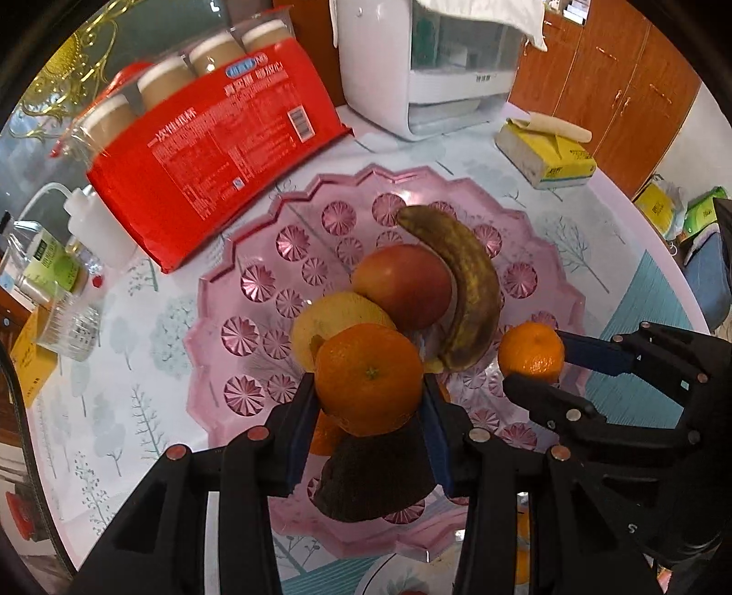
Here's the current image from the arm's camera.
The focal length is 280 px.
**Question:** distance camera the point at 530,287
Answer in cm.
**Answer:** 18.9 cm

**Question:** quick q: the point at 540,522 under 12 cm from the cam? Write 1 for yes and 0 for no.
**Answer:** 1

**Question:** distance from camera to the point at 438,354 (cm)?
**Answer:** 20.2 cm

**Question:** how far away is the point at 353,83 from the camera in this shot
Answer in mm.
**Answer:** 294 mm

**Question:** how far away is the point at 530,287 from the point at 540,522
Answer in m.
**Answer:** 0.179 m

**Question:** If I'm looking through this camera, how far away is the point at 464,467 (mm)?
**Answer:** 65 mm

